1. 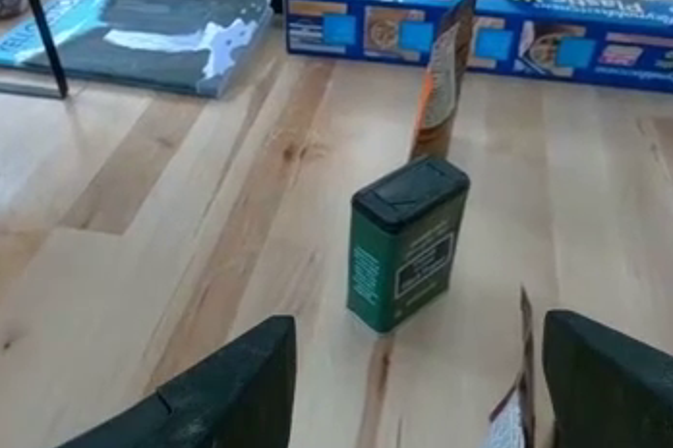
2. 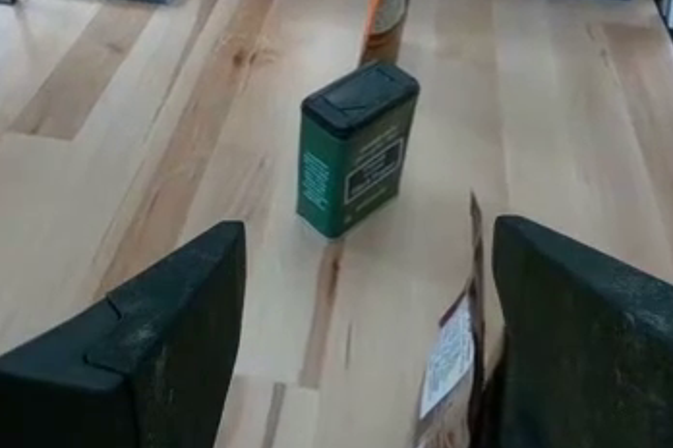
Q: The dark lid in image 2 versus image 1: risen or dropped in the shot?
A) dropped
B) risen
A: B) risen
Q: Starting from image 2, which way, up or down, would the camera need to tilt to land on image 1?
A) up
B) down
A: A) up
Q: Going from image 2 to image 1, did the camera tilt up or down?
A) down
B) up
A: B) up
